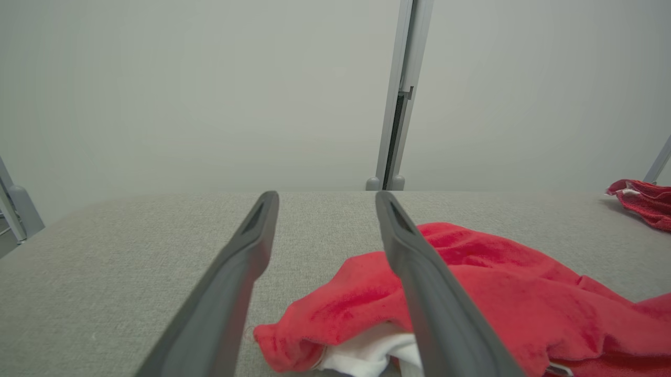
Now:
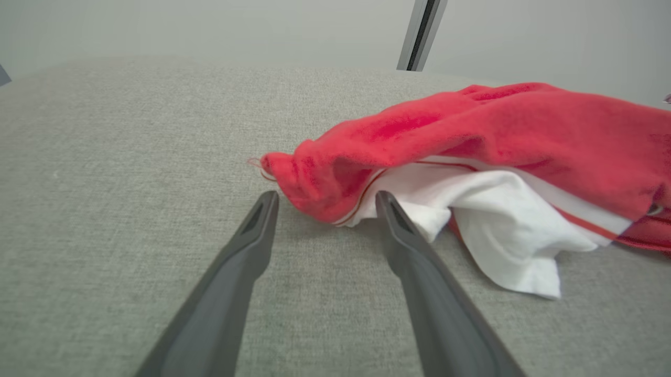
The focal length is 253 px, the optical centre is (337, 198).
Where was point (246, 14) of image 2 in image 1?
[246, 145]
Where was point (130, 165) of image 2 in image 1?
[151, 324]
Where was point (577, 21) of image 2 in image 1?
[520, 125]
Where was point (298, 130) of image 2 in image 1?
[285, 276]
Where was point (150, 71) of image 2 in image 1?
[167, 219]
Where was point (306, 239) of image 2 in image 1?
out of view
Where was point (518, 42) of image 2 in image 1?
[474, 146]
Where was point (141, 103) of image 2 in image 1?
[160, 256]
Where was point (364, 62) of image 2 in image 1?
[346, 172]
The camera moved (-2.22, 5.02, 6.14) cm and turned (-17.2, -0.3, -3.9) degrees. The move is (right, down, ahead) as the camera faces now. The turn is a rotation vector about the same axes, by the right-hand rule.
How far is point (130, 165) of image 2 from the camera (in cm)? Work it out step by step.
In image 1: (151, 324)
Lens distortion: too large to triangulate
Depth by eye: about 15.7 cm
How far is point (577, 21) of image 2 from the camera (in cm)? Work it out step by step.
In image 1: (520, 125)
Lens distortion: too large to triangulate
Depth by eye: about 59.4 cm
